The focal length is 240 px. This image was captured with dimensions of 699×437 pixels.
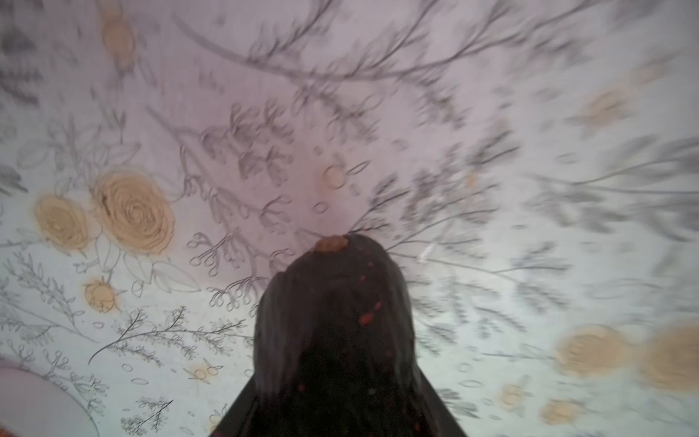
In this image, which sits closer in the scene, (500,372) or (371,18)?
(371,18)

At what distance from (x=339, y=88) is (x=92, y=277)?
14.8cm

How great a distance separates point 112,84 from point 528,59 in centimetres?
14.7

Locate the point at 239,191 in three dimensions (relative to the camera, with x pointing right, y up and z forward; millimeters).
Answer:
(-43, 13, 101)

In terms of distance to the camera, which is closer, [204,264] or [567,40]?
[567,40]

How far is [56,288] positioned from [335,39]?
0.178 m

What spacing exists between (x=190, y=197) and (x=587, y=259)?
0.539 ft

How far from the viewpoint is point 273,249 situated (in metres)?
0.109

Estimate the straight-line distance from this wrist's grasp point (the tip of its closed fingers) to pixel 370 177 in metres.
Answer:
0.069

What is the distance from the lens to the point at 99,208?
110 millimetres

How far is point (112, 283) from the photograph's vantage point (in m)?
0.123

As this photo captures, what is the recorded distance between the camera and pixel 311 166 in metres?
0.095

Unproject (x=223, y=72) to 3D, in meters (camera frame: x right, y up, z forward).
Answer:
(-0.042, 0.051, 0.087)

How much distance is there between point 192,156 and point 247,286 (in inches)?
2.27

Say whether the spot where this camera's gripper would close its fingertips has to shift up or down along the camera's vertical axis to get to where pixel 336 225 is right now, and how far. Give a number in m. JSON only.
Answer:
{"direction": "up", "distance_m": 0.050}

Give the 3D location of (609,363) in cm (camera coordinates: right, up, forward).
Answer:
(12.3, -6.0, 11.2)

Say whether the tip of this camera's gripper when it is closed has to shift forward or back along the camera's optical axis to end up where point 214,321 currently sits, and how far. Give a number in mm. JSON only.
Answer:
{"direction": "forward", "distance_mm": 31}

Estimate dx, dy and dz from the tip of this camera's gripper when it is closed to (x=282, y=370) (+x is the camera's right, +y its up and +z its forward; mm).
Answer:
(-15, 15, -30)

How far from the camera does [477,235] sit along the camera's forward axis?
98mm

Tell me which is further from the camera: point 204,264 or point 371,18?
point 204,264

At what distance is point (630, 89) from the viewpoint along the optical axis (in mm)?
78

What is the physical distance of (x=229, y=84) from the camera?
88 millimetres

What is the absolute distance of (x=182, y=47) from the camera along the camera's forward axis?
8.6 cm

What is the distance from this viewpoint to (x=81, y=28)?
87mm

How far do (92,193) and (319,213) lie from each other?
3.98 inches
